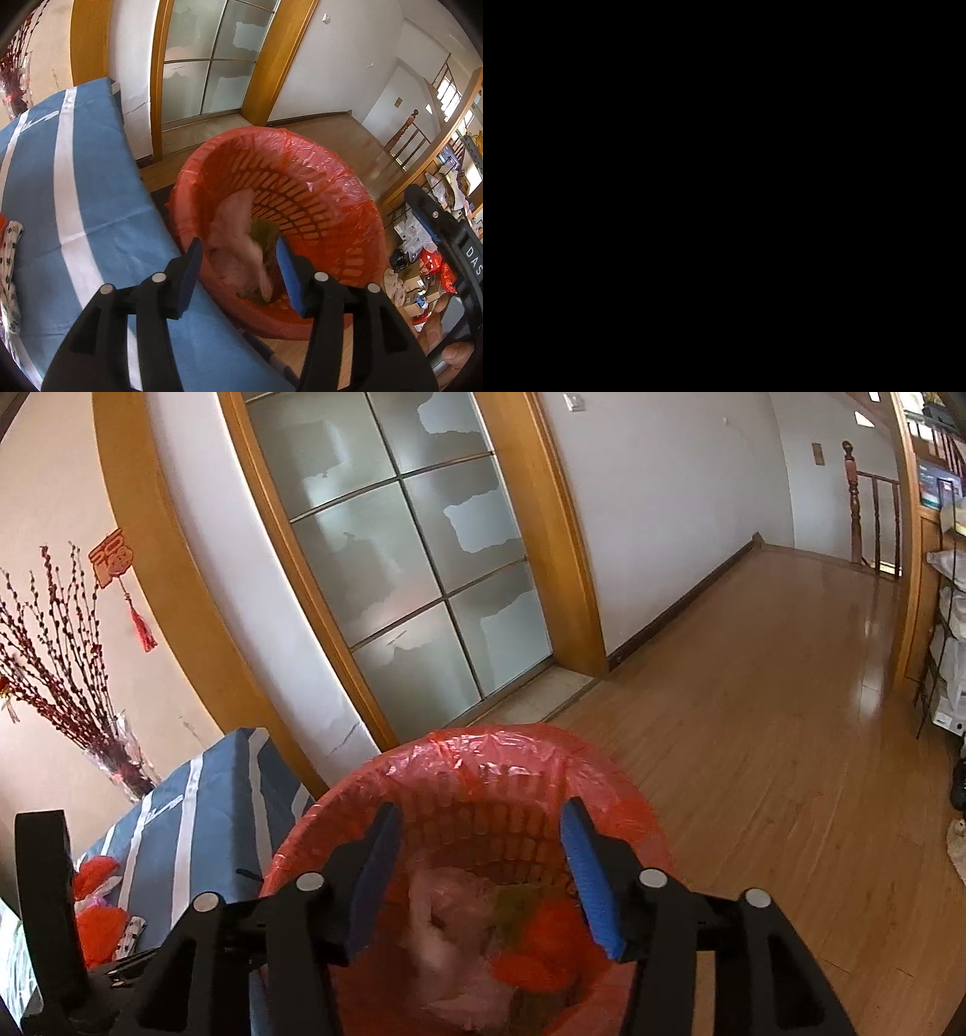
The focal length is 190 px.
Q: Please report how much more distance separates the camera from the spot at (x=101, y=113) than from the spot at (x=173, y=293). A rough figure will do.
A: by 13 centimetres
Q: Work out how far the spot at (x=278, y=176) is from the camera's viewpoint. A rough figure will do.
A: Close to 34 centimetres.
Q: how far is the spot at (x=173, y=293) from the spot at (x=220, y=53) in real life
A rough figure will do.
A: They're about 145 centimetres apart.
Q: Estimate the depth separation of the spot at (x=220, y=53) relative to the spot at (x=379, y=262). A rough figure will do.
A: Around 84 centimetres, I think.
